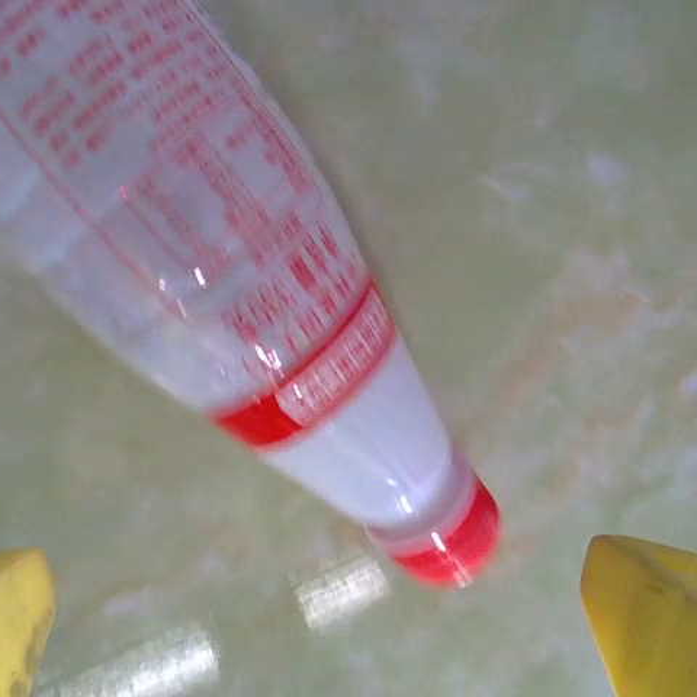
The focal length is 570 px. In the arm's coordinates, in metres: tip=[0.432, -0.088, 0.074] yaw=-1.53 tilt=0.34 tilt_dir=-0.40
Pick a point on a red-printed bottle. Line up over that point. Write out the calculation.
Red-printed bottle: at (275, 291)
Spot straight below the gripper: (281, 459)
Offset right in the image ~ -0.005 m
Offset up in the image ~ 0.046 m
Image right, in the arm's axes = (cos(yaw), sin(yaw)) = (cos(-1.53), sin(-1.53)) = (0.041, -0.999)
Image up, in the arm's axes = (-sin(yaw), cos(yaw)) = (0.999, 0.041)
Move = offset right * image right + offset up * image up = -0.005 * (0.041, -0.999) + 0.046 * (0.999, 0.041) = (0.046, 0.007) m
Target = tip + move = (0.432, -0.088) + (0.046, 0.007) = (0.478, -0.081) m
Distance to move = sqrt(0.046**2 + 0.007**2) = 0.047 m
Lined up before the move (within 0.02 m)? 0.047 >= 0.02, so no
